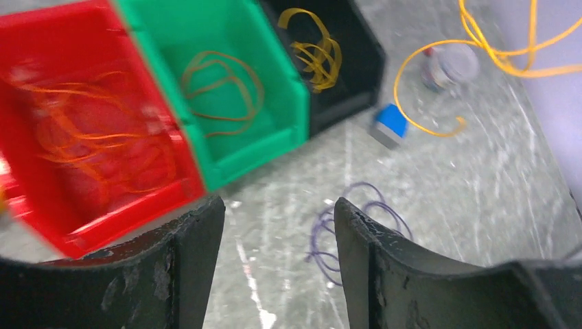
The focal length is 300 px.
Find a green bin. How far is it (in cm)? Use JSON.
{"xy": [178, 29], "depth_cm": 30.8}
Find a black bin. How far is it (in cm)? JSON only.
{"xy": [356, 40], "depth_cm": 35.1}
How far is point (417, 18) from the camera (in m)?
0.493
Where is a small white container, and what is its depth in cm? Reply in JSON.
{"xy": [449, 70], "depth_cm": 42.0}
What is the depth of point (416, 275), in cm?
5.3
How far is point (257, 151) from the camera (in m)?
0.295
